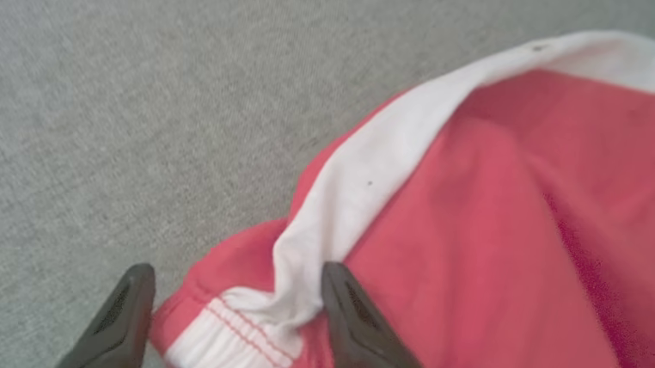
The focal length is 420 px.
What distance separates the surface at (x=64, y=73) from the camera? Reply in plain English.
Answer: The depth of the surface at (x=64, y=73) is 0.135 m.
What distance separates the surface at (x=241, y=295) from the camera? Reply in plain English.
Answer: The depth of the surface at (x=241, y=295) is 0.091 m.
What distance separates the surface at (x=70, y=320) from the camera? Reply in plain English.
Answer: The depth of the surface at (x=70, y=320) is 0.098 m.
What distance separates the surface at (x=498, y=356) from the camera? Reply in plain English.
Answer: The depth of the surface at (x=498, y=356) is 0.096 m.
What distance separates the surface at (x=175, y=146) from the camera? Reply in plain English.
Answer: The depth of the surface at (x=175, y=146) is 0.130 m.
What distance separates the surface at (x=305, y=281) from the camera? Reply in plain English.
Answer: The depth of the surface at (x=305, y=281) is 0.098 m.
